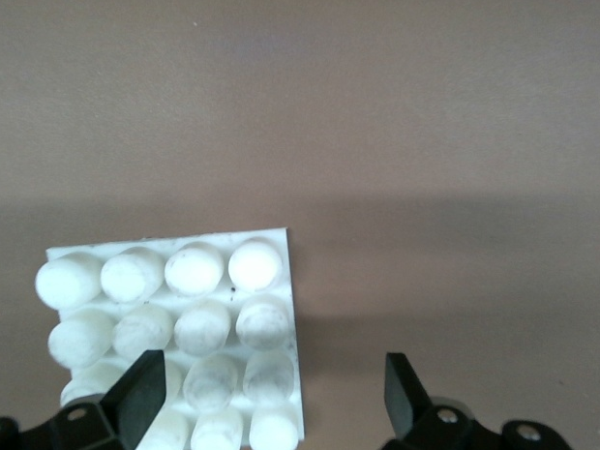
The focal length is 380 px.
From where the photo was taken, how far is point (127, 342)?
188 millimetres

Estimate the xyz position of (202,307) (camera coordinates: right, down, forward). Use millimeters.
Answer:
(-50, 42, 193)

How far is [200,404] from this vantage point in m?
0.195

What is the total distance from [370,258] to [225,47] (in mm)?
132

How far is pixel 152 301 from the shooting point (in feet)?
0.670

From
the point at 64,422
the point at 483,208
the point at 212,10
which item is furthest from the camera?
the point at 483,208

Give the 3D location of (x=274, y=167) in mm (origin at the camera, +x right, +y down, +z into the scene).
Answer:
(-13, -30, 197)

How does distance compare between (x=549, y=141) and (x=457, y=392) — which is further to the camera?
(x=457, y=392)

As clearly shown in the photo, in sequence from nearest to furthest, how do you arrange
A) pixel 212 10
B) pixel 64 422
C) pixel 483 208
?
pixel 64 422 → pixel 212 10 → pixel 483 208

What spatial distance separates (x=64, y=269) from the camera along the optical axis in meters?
0.182

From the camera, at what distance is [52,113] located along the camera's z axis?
190 mm

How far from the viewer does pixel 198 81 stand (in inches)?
7.42

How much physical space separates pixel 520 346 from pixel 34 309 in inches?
10.90

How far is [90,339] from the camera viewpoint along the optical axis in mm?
189

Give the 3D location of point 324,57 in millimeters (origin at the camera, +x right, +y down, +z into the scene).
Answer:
(12, -84, 187)

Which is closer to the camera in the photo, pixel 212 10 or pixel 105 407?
pixel 105 407

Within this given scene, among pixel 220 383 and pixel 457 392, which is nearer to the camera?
pixel 220 383

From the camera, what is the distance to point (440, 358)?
0.216 meters

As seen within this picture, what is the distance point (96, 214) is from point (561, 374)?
0.280m

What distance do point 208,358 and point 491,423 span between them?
0.172 m

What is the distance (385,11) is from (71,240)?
7.97 inches

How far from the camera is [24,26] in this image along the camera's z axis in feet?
0.595

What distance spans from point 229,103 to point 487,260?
163 millimetres
